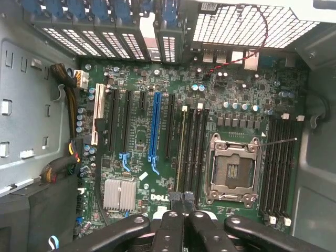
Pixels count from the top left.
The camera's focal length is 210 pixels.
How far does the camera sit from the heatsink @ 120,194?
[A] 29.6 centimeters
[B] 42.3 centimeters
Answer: A
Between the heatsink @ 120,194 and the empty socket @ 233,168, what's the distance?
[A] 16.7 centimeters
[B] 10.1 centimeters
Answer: A
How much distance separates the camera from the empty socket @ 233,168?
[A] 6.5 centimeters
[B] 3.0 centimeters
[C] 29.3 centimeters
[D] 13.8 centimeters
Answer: C
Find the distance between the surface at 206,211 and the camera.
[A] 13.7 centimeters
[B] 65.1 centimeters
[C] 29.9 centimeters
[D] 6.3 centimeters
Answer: C
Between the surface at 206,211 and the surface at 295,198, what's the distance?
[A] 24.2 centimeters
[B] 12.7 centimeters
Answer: B
